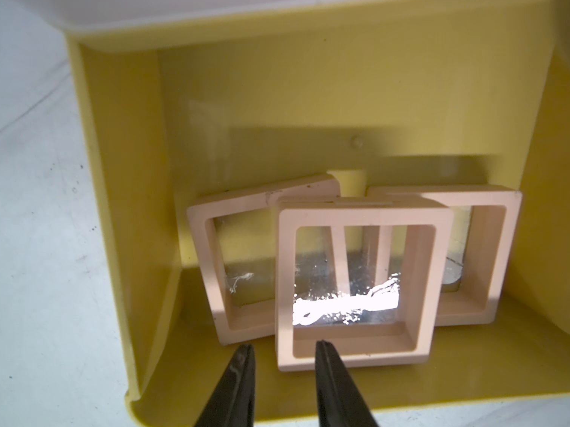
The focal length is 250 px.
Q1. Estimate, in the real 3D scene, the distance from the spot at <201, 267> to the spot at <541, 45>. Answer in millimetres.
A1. 193 millimetres

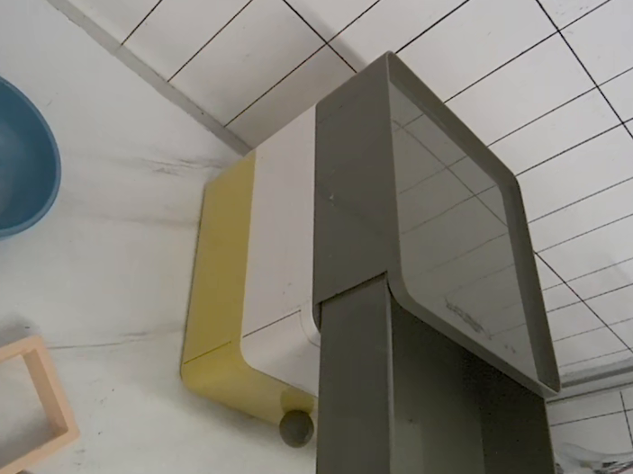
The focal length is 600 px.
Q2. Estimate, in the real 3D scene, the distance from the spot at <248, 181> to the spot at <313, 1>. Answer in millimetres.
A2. 164 millimetres

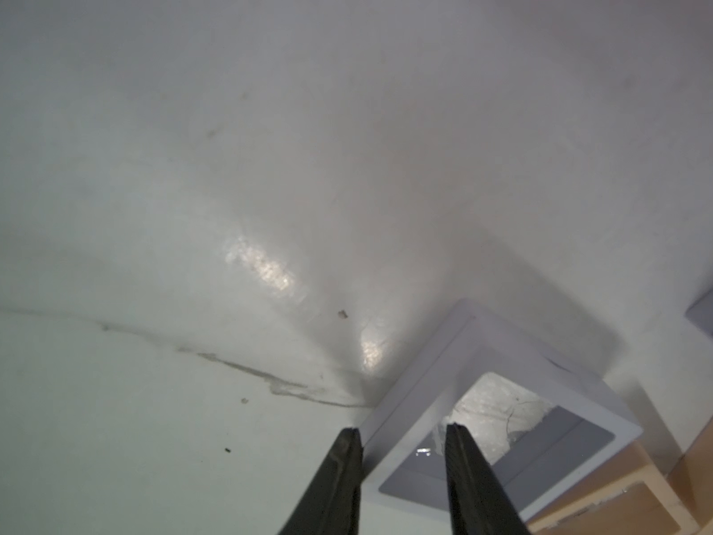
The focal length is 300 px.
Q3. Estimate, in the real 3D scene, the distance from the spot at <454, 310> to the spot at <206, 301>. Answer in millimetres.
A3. 70 millimetres

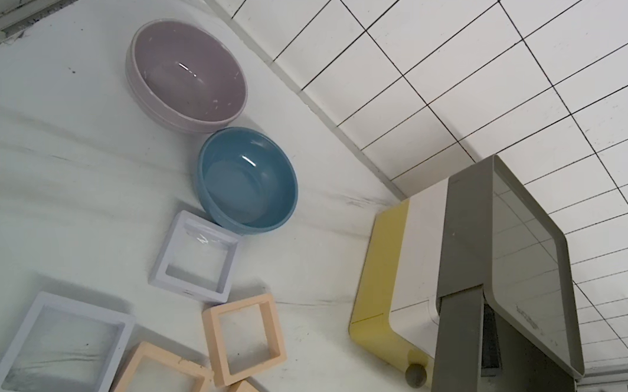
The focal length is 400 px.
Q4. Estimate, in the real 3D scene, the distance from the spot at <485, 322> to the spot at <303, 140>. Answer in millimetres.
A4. 344 millimetres

